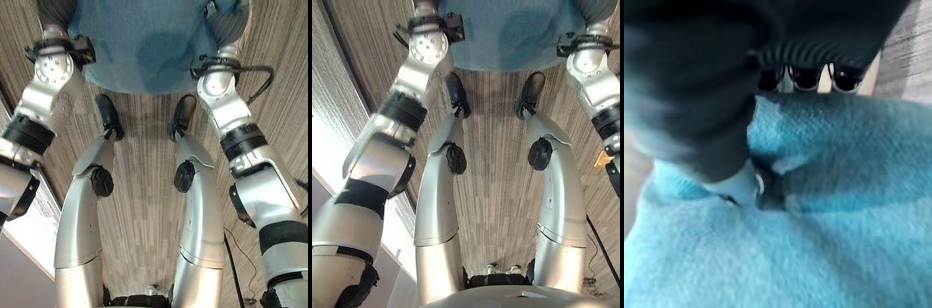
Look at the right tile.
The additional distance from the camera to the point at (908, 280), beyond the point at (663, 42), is 3.0 cm.
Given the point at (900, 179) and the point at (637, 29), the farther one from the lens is the point at (900, 179).
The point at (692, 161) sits 8.2 cm from the camera.
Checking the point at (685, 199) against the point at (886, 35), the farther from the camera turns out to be the point at (685, 199).
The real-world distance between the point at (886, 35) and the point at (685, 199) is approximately 11.8 cm.
